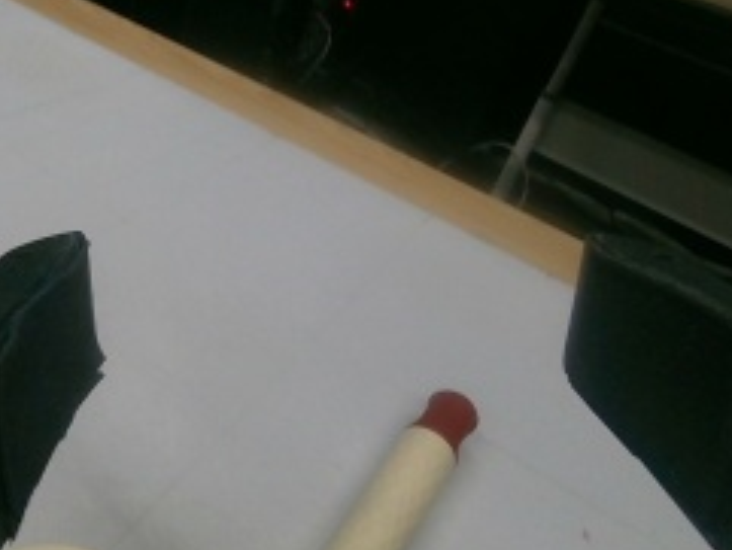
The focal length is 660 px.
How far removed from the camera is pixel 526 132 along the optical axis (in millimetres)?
1617

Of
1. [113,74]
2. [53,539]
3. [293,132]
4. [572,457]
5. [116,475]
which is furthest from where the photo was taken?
[293,132]

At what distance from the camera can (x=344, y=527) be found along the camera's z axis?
0.752ft

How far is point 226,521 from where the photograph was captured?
0.228 m

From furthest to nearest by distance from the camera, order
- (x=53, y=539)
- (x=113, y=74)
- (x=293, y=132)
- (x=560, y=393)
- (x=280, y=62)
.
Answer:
1. (x=280, y=62)
2. (x=293, y=132)
3. (x=113, y=74)
4. (x=560, y=393)
5. (x=53, y=539)

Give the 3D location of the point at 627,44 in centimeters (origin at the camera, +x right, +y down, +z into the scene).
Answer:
(55.8, -50.2, 149.4)

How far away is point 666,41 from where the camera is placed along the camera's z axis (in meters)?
1.460

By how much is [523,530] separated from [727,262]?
171.9cm

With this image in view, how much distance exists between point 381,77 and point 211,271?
1.752 m

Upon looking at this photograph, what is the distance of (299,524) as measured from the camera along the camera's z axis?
0.237 metres

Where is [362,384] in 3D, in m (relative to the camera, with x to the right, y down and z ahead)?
(-0.002, 0.049, 0.299)

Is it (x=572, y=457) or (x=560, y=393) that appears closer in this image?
(x=572, y=457)

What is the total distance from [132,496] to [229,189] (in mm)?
206

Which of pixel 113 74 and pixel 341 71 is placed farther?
pixel 341 71

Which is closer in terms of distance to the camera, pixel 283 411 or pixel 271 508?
pixel 271 508

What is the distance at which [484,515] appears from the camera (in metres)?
0.266

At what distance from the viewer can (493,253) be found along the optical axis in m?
0.418

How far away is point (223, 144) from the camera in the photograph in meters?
0.423

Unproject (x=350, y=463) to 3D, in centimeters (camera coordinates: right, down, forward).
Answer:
(-0.7, 7.4, 26.4)

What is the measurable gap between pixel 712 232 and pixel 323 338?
1523 mm

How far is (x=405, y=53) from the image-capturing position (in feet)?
6.156

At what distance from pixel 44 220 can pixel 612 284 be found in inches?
11.61
